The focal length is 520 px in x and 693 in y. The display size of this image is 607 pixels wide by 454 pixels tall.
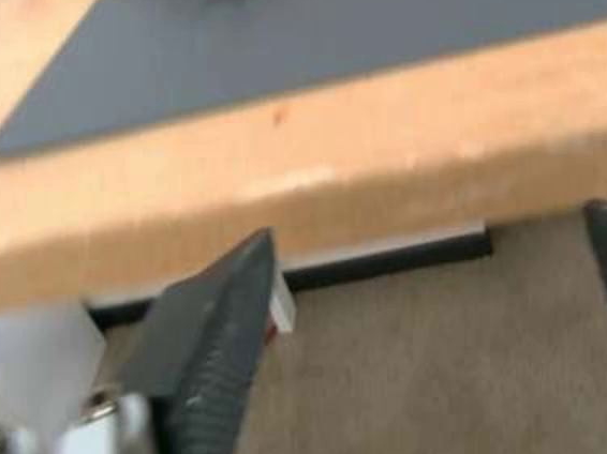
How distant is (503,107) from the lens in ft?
0.53

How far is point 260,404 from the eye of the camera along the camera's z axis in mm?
1110

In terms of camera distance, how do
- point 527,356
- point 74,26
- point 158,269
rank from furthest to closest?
point 527,356 → point 74,26 → point 158,269

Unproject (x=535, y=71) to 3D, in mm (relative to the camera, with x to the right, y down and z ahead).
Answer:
(79, -40, 166)

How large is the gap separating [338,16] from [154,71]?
86 millimetres

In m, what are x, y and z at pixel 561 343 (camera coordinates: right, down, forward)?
(0.505, 0.173, 0.955)

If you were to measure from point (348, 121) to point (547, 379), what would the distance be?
90.0cm

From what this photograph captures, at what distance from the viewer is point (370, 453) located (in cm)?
96.9

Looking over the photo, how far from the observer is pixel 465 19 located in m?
0.20

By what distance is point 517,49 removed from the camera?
17.6 cm

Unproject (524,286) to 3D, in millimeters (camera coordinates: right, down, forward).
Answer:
(475, 97, 1055)

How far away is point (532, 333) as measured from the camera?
0.99m

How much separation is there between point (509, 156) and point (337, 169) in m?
0.05

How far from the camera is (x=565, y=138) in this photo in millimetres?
144

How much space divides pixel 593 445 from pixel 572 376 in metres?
0.11

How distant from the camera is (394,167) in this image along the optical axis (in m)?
0.16

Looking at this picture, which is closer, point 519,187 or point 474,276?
point 519,187

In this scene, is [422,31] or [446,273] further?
[446,273]

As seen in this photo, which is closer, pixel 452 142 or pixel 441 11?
pixel 452 142

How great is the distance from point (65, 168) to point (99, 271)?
43mm

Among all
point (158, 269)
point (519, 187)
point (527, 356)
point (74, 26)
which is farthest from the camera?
point (527, 356)

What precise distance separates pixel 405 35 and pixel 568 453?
839mm

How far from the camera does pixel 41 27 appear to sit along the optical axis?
13.29 inches
